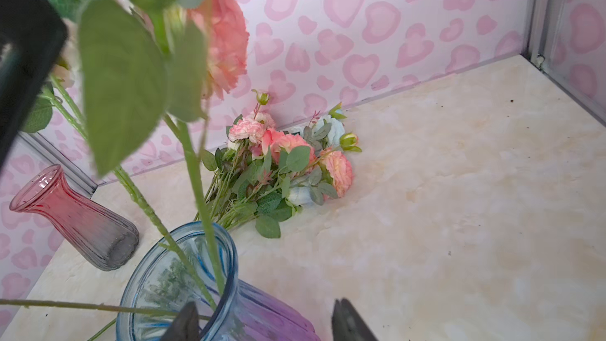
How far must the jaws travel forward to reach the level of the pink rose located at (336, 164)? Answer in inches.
Approx. 12.4 in
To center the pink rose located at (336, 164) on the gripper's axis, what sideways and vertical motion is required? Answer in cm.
Right by 11.6 cm; down by 11.3 cm
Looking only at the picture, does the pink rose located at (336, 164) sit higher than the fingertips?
Yes
